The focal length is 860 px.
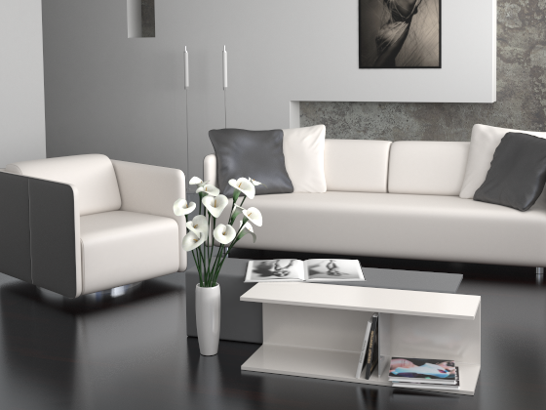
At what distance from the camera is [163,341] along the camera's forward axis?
412 cm

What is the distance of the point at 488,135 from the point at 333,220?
119cm

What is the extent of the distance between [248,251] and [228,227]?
224 cm

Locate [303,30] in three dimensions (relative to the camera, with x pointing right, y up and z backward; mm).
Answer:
(284, 1604, -7801)

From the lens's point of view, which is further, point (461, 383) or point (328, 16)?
point (328, 16)

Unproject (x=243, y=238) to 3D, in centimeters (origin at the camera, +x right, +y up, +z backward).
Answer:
(-19, -21, -564)

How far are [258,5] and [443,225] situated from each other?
355cm

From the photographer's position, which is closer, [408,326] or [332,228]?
[408,326]

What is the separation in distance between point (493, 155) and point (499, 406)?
8.15ft

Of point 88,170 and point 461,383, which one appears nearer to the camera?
point 461,383

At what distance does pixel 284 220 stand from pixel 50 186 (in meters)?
1.55

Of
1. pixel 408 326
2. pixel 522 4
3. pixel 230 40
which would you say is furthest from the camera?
pixel 230 40

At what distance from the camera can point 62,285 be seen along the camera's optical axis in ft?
15.4

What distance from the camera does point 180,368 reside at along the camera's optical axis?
378cm

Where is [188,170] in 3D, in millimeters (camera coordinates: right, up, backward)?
(-807, 336, -8243)

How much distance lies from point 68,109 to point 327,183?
3.89m

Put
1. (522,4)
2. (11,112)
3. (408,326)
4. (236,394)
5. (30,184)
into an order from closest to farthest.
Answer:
(236,394), (408,326), (30,184), (11,112), (522,4)

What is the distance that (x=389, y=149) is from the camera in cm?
593

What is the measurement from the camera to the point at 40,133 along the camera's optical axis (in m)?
7.26

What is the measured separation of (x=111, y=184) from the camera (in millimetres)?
5385

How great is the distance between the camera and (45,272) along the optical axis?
4.81 meters

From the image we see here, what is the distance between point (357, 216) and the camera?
5.37m

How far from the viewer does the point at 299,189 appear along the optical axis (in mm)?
5910
